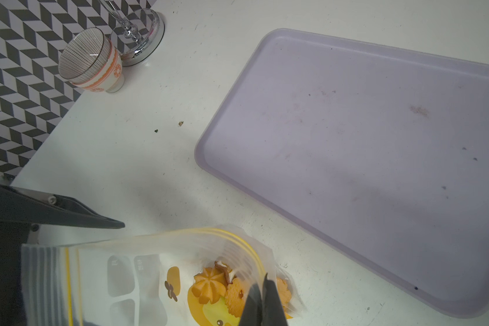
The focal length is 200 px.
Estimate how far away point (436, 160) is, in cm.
23.1
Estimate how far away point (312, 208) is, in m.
0.250
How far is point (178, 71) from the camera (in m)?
0.409
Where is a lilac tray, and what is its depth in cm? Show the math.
Location: (364, 136)
Edges: (331, 245), (445, 57)
Apparent size = √((445 - 331)² + (245 - 57)²) = 220 px
True size ≈ 28.8 cm
Depth = focal length · true size / apparent size = 200 · 28.8 / 220 = 26.2 cm
